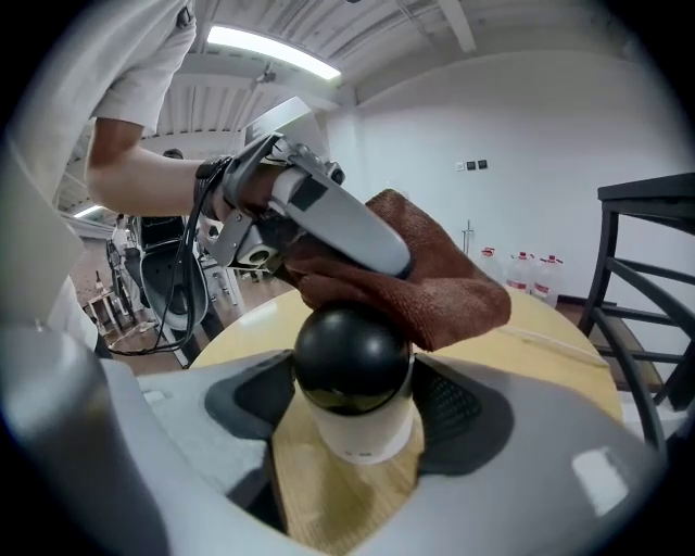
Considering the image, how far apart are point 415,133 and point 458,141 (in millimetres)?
475

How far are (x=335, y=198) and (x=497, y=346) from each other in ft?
0.80

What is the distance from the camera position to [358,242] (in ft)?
0.31

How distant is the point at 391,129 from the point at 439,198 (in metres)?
0.99

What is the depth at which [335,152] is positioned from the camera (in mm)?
1946

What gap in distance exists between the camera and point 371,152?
1763 mm

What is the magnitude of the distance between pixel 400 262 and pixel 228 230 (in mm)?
141

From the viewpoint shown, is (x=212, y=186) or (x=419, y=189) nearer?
(x=212, y=186)

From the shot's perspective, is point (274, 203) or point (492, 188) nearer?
point (274, 203)

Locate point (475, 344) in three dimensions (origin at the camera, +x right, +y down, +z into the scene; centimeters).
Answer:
(15.6, 8.8, 17.1)

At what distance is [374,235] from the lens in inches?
3.72

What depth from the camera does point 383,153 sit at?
1.68 metres

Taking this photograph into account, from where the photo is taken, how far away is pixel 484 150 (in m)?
1.04

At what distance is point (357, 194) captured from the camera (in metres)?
1.95

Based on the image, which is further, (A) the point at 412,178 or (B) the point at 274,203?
(A) the point at 412,178

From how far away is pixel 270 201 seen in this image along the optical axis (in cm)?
11.5

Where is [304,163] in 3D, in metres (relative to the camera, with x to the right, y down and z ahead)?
(-0.035, -0.084, 0.106)
